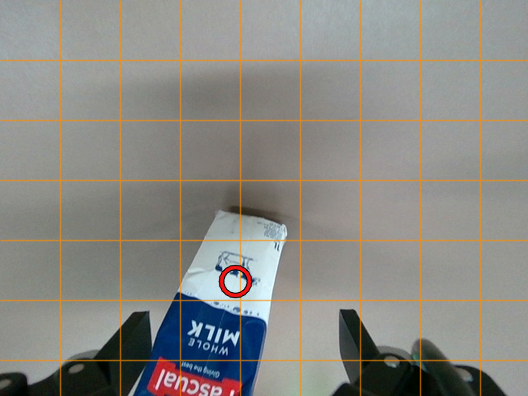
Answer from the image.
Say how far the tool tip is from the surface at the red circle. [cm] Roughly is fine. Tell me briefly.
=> approx 6 cm
